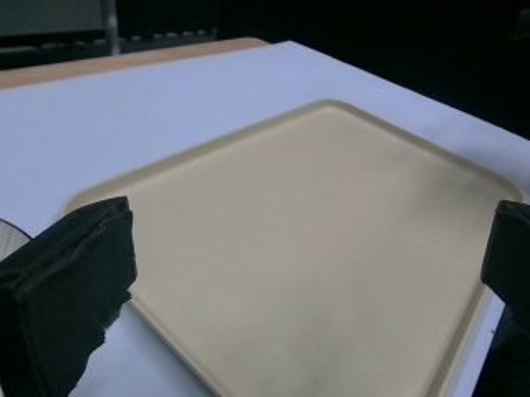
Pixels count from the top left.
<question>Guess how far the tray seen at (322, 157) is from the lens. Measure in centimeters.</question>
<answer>38.1 centimeters</answer>
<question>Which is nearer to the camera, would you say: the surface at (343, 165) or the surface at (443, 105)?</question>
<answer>the surface at (343, 165)</answer>
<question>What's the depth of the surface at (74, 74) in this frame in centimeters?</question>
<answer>47.6 centimeters</answer>
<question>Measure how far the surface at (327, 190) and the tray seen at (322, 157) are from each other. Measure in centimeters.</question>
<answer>5.8 centimeters</answer>
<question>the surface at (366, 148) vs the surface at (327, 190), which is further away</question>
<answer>the surface at (366, 148)</answer>
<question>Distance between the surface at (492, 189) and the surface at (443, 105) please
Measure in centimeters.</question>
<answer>23.8 centimeters</answer>
